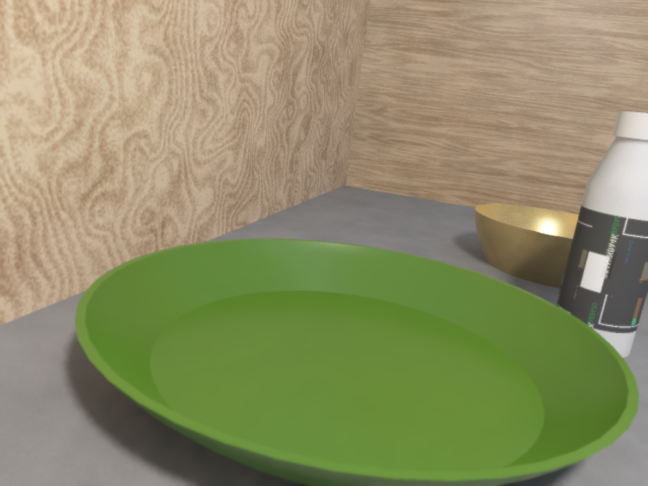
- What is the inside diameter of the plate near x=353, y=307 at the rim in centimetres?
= 22.2
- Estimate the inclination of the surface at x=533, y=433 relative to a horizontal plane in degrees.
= 1
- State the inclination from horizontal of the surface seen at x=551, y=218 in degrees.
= 76
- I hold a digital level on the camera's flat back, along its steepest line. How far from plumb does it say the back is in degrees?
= 15
